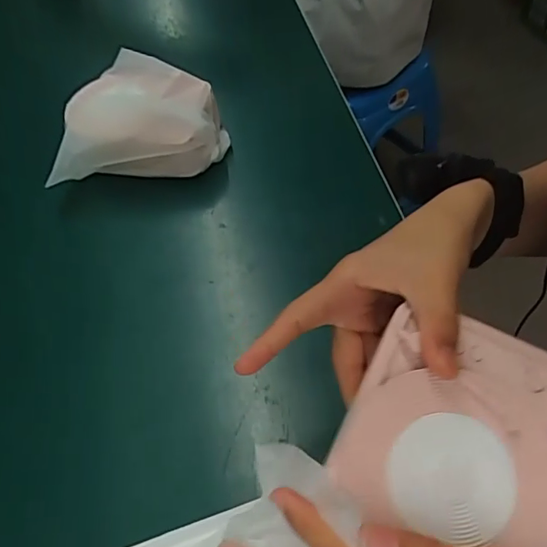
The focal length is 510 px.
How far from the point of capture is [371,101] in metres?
1.05

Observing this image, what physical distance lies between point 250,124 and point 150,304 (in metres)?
0.21

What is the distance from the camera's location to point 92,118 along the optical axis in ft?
1.64

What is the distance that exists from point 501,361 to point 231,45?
604mm

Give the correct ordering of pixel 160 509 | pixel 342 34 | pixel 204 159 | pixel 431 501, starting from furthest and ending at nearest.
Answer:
1. pixel 342 34
2. pixel 204 159
3. pixel 160 509
4. pixel 431 501

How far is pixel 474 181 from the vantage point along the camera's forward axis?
0.32 m

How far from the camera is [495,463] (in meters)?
0.21

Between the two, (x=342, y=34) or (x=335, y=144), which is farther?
(x=342, y=34)

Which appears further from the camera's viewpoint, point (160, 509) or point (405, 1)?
point (405, 1)

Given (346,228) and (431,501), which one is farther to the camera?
(346,228)

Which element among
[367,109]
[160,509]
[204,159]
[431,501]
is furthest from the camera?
[367,109]

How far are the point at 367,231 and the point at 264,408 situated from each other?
7.66 inches

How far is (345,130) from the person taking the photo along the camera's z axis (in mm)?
545

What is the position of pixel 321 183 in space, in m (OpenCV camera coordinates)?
(0.050, -0.090, 0.521)

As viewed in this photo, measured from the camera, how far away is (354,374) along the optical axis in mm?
280

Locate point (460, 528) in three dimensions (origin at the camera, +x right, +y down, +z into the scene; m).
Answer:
(0.083, 0.113, 0.207)

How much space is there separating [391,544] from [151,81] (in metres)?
0.47

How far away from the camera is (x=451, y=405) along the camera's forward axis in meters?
0.23

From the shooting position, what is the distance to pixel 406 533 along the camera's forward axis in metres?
0.18

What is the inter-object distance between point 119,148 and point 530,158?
2225mm

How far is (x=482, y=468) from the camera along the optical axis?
216 mm

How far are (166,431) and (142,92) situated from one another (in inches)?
12.63

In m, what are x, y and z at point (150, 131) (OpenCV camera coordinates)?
(-0.110, -0.127, 0.490)
